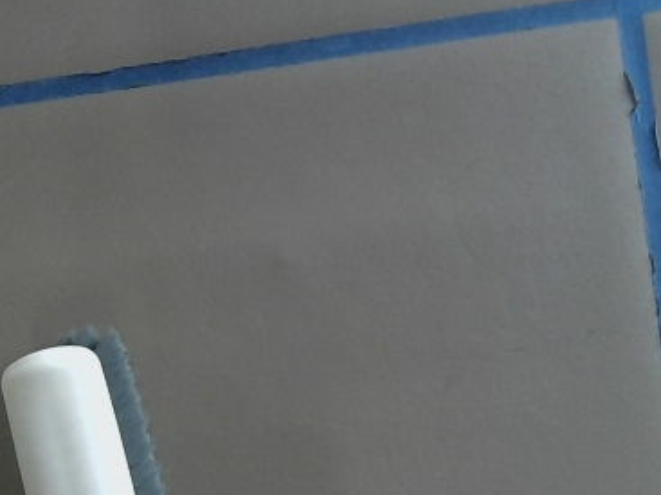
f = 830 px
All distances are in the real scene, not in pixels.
- Q: distance between the spot at (141, 281) and the spot at (379, 188)? Reply in plain English.
- ~0.111 meters
- Less than 0.9 meters between the lens and the spot at (335, 8)?
- yep
- How long would a straight line from the spot at (636, 447) to the spot at (393, 18) be? Reply in plain English.
- The distance is about 0.207 meters.
- what is distance of the spot at (141, 281) to the camera
Reply in plain English.
- It's 0.361 meters away.
- Depth estimate for the spot at (99, 274), please. Reply in plain English.
- Close to 0.361 meters.
